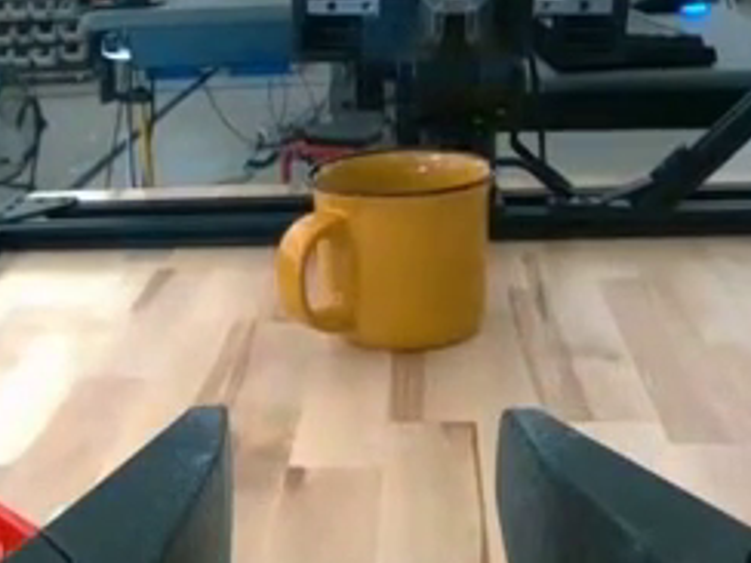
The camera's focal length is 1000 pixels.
<question>Quick check: width of the yellow mug at 395,232 (millimeters)?</question>
<answer>approx. 117 mm</answer>
